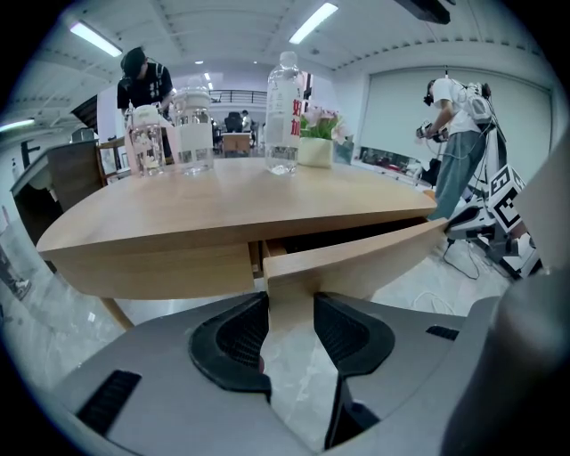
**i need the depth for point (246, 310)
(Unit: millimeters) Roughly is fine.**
approx. 63 millimetres

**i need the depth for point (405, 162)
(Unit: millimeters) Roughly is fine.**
approx. 1858 millimetres

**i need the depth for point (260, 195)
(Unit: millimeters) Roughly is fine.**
approx. 132 millimetres

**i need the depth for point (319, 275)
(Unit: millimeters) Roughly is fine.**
approx. 77 millimetres

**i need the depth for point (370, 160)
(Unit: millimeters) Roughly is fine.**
approx. 2504 millimetres

